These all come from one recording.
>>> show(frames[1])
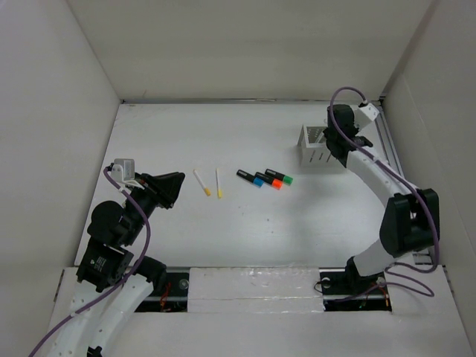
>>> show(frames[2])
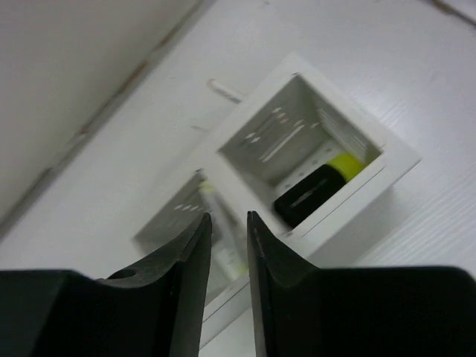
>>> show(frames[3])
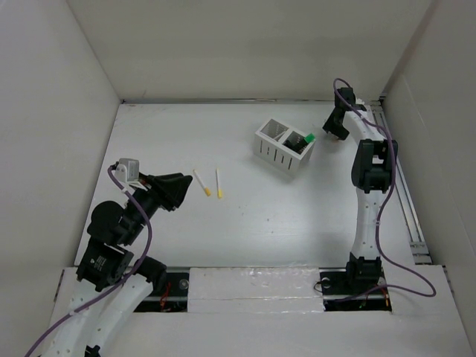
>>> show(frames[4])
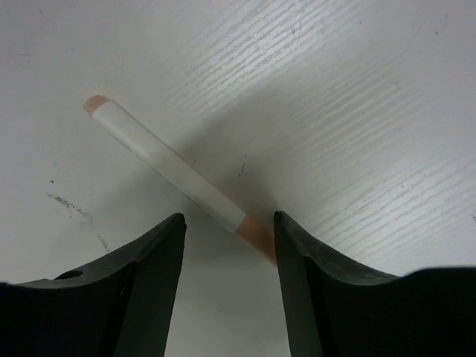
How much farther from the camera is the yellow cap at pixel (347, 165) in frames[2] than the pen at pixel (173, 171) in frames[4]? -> 0.064 meters
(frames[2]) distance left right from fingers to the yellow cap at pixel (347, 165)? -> right: 0.084 meters
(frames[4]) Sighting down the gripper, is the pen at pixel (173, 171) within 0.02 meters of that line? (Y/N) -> N
